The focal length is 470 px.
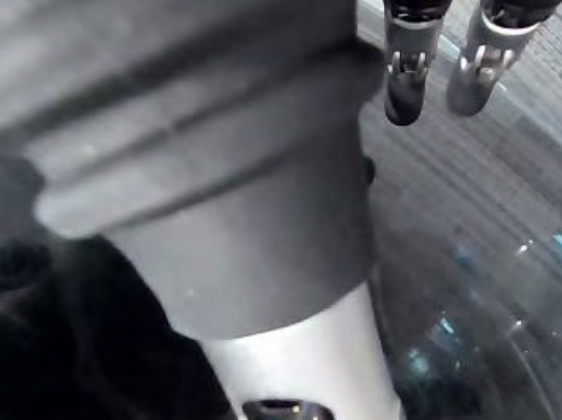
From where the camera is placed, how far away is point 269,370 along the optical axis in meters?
0.060

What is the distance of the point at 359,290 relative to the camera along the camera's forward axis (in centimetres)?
7.4

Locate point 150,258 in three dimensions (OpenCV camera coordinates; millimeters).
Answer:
(-14, 5, 53)

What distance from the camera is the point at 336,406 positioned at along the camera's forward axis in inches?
2.61

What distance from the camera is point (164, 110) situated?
46mm

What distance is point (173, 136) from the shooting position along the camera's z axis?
4.7 cm

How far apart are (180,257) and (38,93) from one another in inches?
0.78

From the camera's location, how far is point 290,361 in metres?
0.061

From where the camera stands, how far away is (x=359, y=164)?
64 millimetres

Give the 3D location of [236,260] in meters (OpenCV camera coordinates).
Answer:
(-0.005, 0.006, 0.055)

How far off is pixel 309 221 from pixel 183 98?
0.064 ft

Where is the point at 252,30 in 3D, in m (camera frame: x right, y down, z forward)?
(-0.003, -0.017, 0.046)

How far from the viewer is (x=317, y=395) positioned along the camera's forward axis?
64 mm

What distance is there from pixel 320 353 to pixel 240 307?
0.046 ft

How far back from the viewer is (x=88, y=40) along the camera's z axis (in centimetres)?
4.2

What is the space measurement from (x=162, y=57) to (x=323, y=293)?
1.33 inches

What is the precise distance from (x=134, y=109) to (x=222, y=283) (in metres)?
0.021
